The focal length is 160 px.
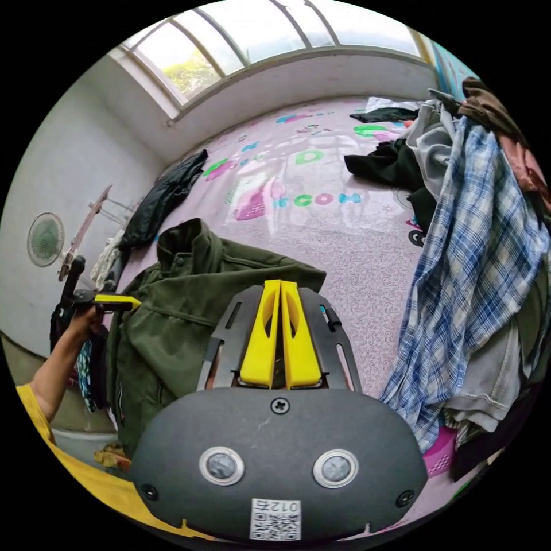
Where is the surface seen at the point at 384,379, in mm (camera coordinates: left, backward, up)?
(-123, -139, -113)

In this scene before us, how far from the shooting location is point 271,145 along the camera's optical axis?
0.464 m

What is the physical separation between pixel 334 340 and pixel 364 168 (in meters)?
0.330

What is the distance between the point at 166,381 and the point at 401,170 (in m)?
0.551

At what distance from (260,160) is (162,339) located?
21.61 inches

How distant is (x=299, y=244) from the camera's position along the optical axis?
25.0 centimetres

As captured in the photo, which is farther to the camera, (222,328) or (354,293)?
(354,293)

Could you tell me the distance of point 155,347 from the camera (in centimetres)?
22.2

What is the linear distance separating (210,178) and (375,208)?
578 millimetres

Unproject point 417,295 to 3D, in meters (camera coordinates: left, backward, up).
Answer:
(-0.142, -0.126, -0.014)

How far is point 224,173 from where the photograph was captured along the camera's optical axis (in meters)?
0.487

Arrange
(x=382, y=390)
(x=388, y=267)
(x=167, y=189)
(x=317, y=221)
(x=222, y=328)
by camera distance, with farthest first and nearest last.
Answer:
1. (x=167, y=189)
2. (x=317, y=221)
3. (x=388, y=267)
4. (x=382, y=390)
5. (x=222, y=328)

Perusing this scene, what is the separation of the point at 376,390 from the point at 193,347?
248 millimetres

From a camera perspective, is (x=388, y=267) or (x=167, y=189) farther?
(x=167, y=189)

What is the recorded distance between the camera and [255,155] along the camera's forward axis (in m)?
0.463

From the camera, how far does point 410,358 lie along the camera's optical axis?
119 mm

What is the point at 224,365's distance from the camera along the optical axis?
0.198 feet

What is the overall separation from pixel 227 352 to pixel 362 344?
6.43 inches

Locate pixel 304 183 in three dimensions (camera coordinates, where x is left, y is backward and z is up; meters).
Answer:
(-0.058, -0.308, 0.211)

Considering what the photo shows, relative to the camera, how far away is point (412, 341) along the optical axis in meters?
0.121

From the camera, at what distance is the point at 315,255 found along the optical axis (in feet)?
0.765

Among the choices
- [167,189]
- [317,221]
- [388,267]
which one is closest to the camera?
[388,267]

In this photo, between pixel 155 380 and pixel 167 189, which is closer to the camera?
pixel 155 380
